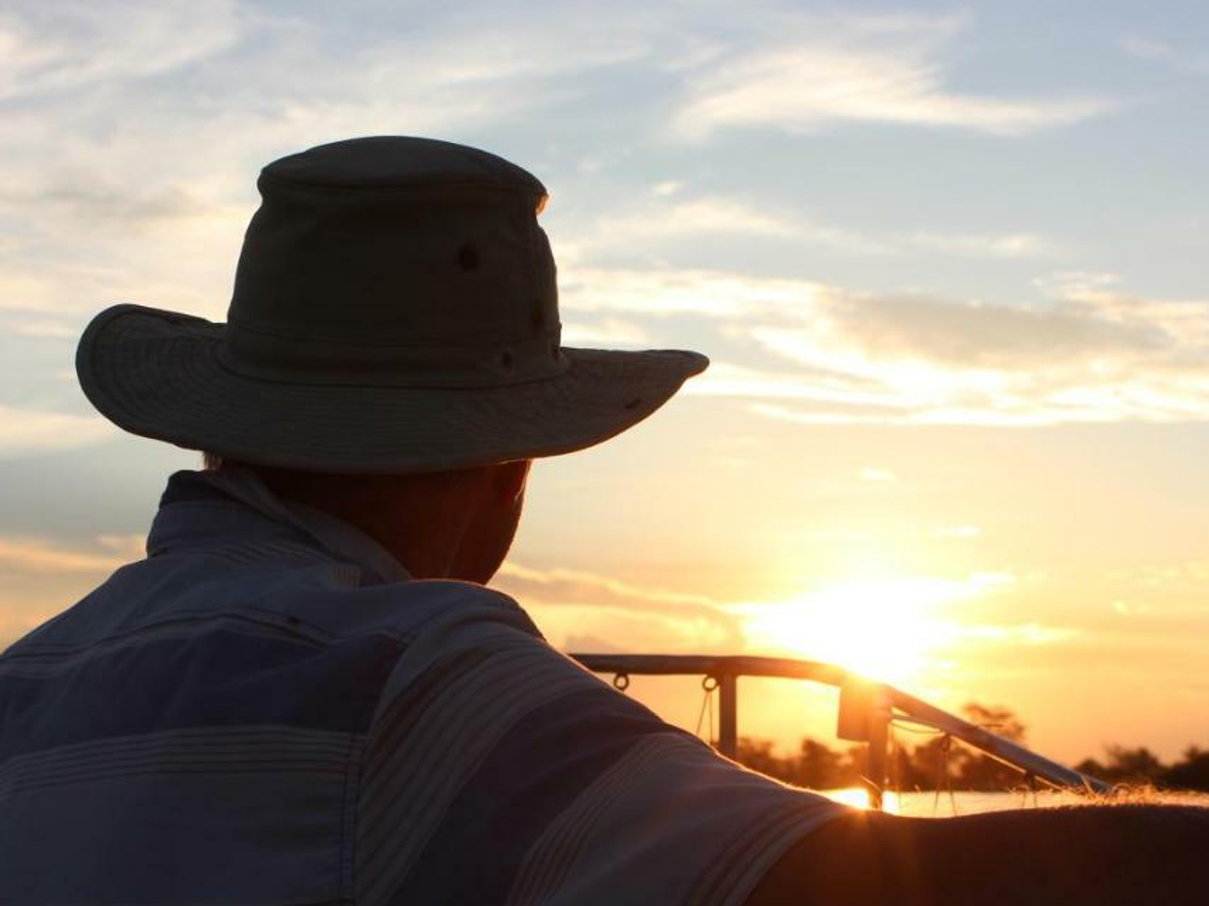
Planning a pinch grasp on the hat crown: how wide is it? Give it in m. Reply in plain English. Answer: The span of the hat crown from edge to edge is 0.18 m.
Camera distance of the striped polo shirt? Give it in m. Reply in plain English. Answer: The picture puts the striped polo shirt at a depth of 1.23 m.
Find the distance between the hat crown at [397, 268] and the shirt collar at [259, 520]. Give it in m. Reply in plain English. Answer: distance from the hat crown at [397, 268] to the shirt collar at [259, 520] is roughly 0.19 m
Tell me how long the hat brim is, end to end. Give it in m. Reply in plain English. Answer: The length of the hat brim is about 0.35 m.
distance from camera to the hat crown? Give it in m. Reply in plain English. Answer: The distance between the lens and the hat crown is 1.57 m.
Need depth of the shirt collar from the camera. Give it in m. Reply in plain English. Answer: Relative to the camera, the shirt collar sits at a depth of 1.47 m.
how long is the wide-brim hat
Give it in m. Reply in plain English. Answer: The longest side of the wide-brim hat is approximately 0.36 m.
